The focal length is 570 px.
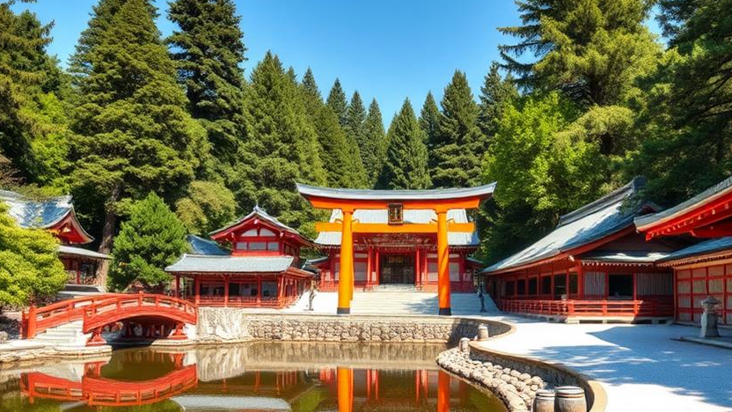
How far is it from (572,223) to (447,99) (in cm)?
2961

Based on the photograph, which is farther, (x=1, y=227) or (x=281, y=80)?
(x=281, y=80)

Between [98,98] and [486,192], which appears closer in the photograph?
[486,192]

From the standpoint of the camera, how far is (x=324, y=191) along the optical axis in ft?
81.5

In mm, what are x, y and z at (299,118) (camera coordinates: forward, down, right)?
(44985, -6903, -5197)

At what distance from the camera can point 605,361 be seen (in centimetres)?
1013

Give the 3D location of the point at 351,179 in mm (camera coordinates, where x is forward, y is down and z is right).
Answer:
(53669, -2538, -1333)

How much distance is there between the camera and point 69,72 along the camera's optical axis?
4501 centimetres

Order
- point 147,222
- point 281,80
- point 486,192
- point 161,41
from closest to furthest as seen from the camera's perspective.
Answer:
point 486,192 → point 147,222 → point 161,41 → point 281,80

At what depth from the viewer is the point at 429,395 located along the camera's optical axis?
12.4 metres

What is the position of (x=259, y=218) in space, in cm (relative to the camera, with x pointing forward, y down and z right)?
(3145, 69, -582)

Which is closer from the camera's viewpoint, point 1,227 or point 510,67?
point 1,227

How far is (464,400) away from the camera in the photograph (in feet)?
37.8

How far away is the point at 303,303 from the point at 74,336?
13688mm

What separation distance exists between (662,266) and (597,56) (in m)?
12.9

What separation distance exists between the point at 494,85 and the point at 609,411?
53.1 m

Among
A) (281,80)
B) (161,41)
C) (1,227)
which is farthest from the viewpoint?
(281,80)

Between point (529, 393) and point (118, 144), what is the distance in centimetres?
2737

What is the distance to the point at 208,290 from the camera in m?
30.9

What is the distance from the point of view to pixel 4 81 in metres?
23.8

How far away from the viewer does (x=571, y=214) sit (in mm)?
26787

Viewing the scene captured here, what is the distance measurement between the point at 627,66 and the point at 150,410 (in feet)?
88.7

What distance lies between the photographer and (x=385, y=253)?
36.6 m
